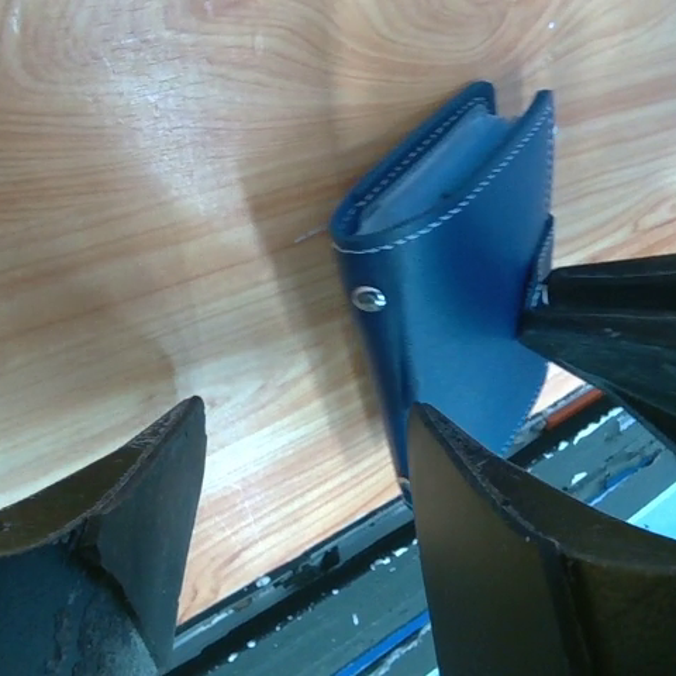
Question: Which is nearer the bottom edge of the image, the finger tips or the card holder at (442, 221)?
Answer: The finger tips

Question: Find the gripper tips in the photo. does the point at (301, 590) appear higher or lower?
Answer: Lower

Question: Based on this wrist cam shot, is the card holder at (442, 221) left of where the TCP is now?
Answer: Nope

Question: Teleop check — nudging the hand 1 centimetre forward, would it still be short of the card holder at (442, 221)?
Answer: Yep

